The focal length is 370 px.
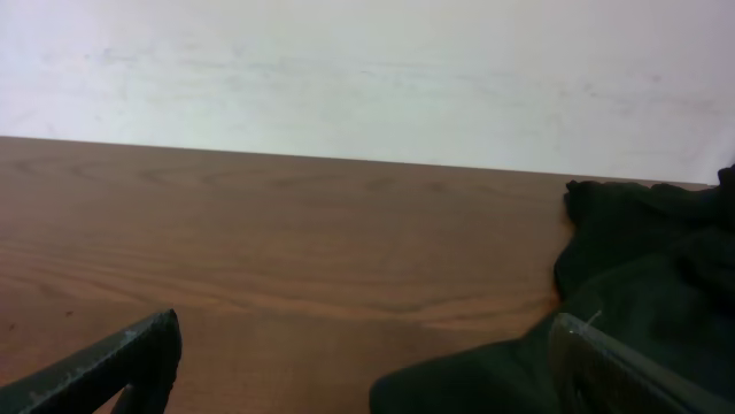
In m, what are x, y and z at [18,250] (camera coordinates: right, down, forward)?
(-0.356, 0.046, 0.381)

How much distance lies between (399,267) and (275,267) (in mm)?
128

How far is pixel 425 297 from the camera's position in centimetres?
35.4

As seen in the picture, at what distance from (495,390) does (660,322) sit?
13.6cm

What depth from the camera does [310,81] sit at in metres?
0.561

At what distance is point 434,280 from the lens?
0.376 meters

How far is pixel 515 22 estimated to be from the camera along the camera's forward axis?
0.513m

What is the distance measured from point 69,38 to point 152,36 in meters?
0.130

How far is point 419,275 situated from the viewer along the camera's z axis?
1.249 ft

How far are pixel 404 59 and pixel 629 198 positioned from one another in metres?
0.339

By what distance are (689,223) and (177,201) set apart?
1.916 ft

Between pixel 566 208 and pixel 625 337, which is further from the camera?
pixel 566 208

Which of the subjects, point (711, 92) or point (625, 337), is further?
point (711, 92)

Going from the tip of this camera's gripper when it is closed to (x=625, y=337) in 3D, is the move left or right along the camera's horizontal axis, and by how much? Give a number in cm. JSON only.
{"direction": "right", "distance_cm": 19.0}

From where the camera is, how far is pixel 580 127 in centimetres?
57.6

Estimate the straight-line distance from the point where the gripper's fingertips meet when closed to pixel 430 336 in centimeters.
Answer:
23.8

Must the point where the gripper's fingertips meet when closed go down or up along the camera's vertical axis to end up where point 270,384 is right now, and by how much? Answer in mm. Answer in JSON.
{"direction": "down", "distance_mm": 95}

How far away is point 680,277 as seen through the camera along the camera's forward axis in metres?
0.291

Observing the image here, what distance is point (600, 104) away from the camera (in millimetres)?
559

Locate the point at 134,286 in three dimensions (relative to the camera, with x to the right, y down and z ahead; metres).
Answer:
(-0.214, 0.076, 0.345)

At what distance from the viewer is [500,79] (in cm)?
54.9

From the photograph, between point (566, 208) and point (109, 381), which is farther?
point (566, 208)

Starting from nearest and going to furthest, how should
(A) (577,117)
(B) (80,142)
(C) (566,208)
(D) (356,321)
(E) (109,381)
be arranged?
(E) (109,381) < (D) (356,321) < (C) (566,208) < (A) (577,117) < (B) (80,142)

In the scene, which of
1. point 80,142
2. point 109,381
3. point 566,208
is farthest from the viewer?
point 80,142

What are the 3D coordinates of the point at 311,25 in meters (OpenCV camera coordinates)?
(-0.074, -0.254, 0.526)

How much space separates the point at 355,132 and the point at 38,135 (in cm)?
54.8

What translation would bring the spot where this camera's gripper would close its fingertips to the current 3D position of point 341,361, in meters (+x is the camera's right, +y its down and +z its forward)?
(-0.017, 0.086, 0.193)
